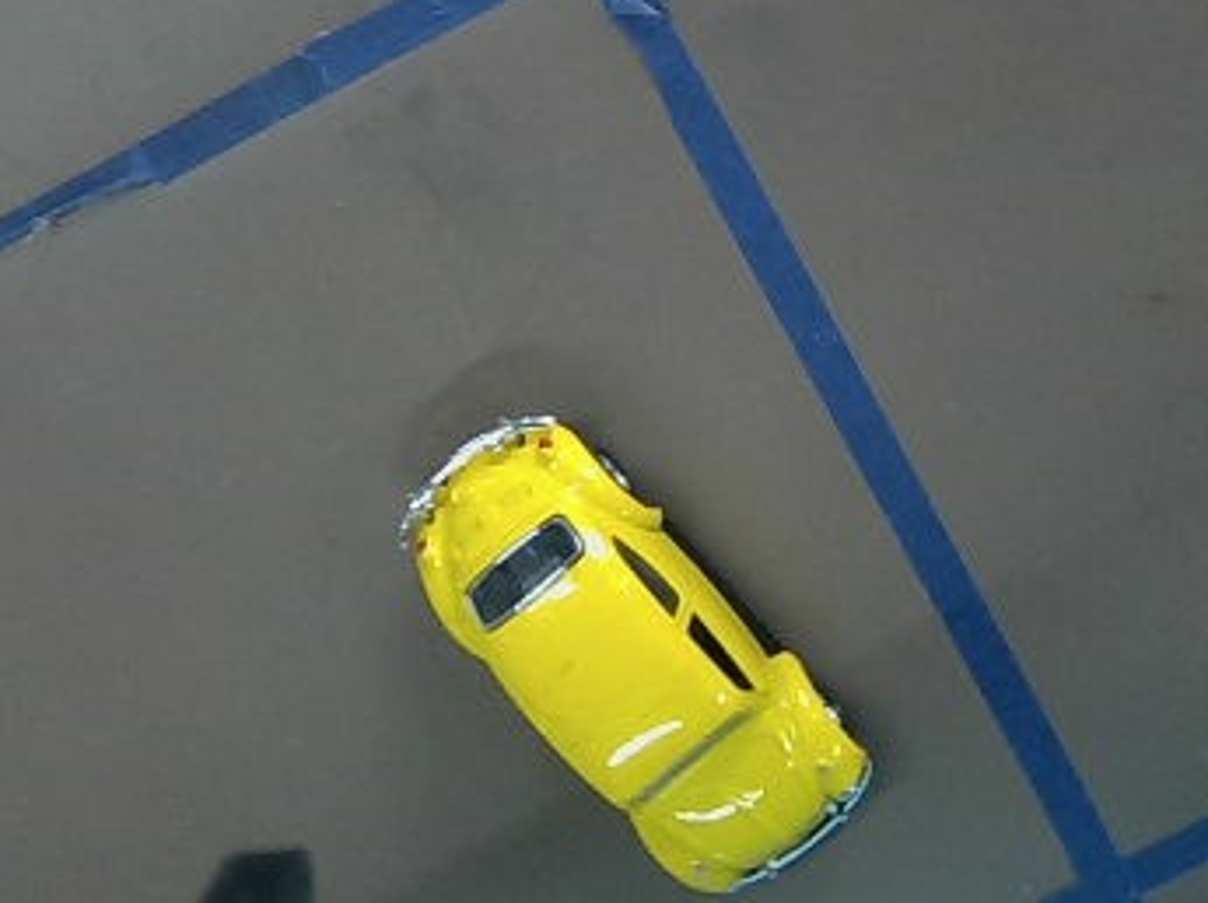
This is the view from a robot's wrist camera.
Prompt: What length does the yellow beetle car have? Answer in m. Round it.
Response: approximately 0.11 m

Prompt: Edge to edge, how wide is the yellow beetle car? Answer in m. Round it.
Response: approximately 0.04 m

